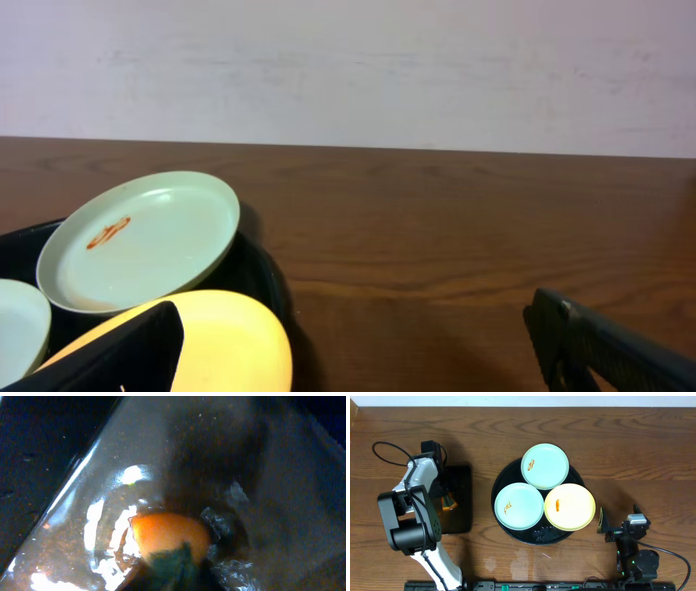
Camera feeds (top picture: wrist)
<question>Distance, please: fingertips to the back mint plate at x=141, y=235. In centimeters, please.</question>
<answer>Close to 34.0 cm.</answer>
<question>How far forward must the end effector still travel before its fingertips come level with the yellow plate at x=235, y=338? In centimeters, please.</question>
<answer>11.4 cm.</answer>
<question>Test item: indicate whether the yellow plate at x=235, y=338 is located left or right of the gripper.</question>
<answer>The answer is left.</answer>
